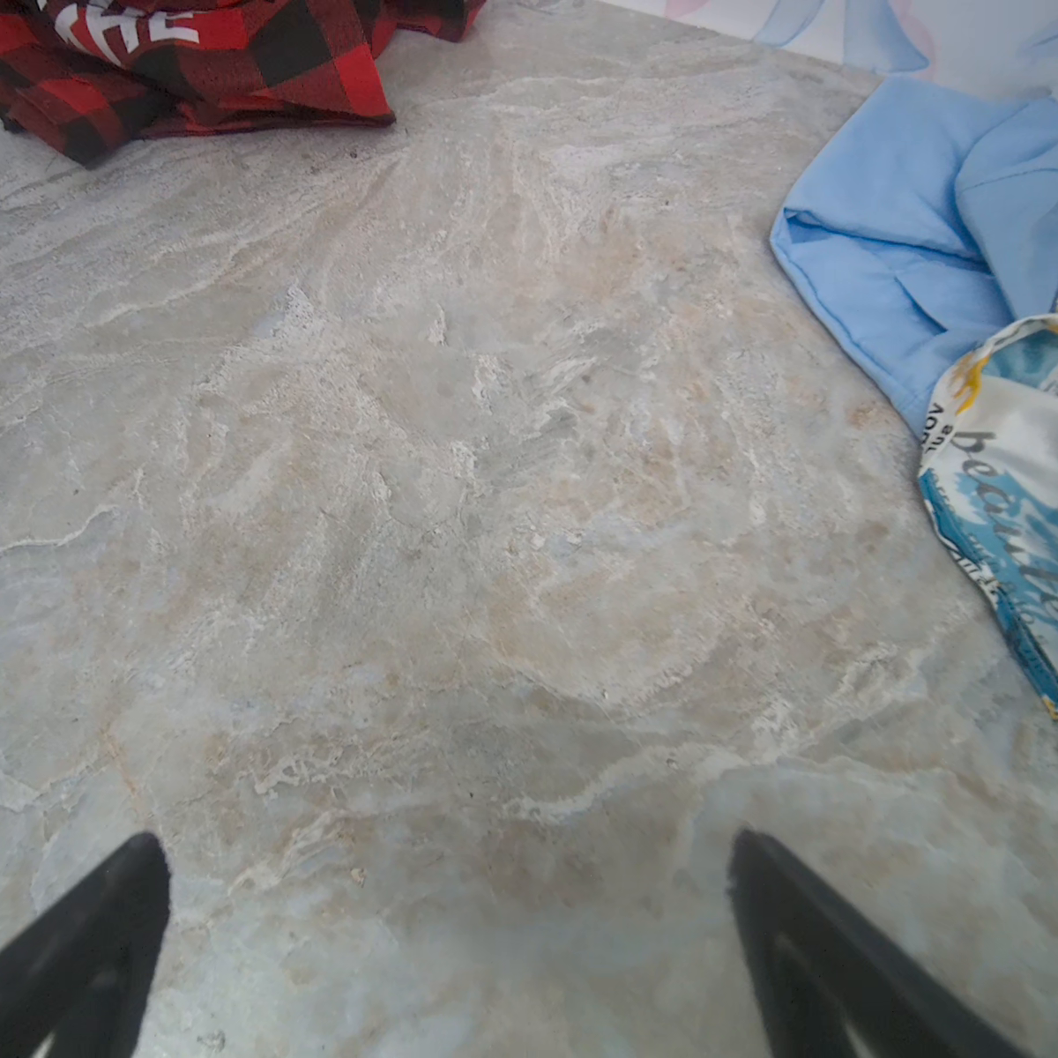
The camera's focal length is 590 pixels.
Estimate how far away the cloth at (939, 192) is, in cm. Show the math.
True span ≈ 16.3 cm
Edges: (857, 112), (1052, 302)
Span in the image = √((1052 − 857)² + (302 − 112)²) = 272 px
Depth = focal length × true span ÷ span in the image = 590 × 16.3 ÷ 272 = 35.4 cm
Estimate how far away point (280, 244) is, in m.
0.332
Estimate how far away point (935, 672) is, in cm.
24.2
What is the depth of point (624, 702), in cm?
23.5
